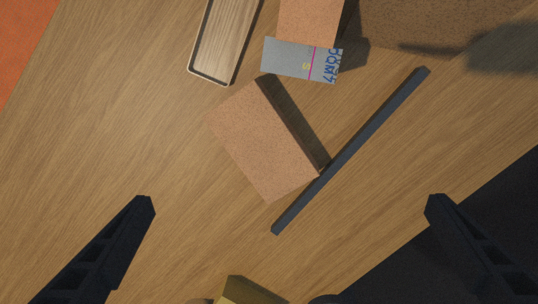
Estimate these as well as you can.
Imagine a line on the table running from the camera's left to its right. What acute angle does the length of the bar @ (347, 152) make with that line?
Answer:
53 degrees.
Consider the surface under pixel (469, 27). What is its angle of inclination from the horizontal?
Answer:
63 degrees.
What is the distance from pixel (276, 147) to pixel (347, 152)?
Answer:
92 millimeters.
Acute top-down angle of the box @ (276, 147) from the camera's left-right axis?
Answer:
55 degrees.
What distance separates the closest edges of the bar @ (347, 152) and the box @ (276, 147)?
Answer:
10 millimeters.
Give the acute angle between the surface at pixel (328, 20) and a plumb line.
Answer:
77 degrees.
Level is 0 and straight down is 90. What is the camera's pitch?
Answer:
70 degrees.
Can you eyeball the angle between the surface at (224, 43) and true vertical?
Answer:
90 degrees.
